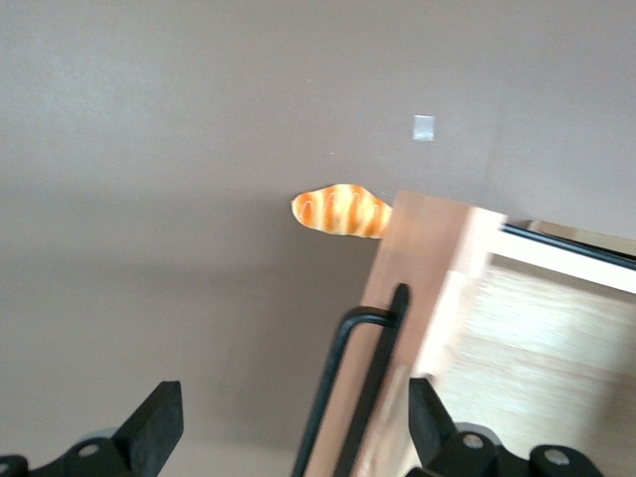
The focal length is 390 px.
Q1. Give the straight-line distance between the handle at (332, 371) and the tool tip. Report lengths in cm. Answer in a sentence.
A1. The gap from the gripper tips to the handle at (332, 371) is around 9.0 centimeters.

